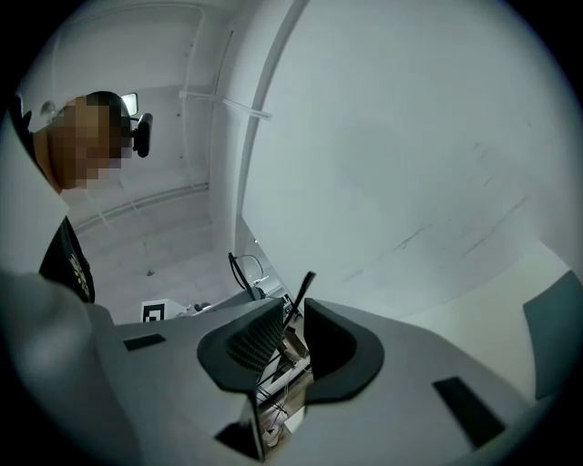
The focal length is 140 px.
Operator: Can you tell me which is farther away, the point at (288, 288) or the point at (204, 259)? Tell me briefly.
Robot: The point at (204, 259) is the farther one.
Operator: what is distance of the point at (372, 184) to the camera
Tell me briefly.
Robot: 438 mm from the camera.
Operator: Depth of the point at (261, 190) from the viewer? Tell me briefly.
Robot: Around 1015 mm.
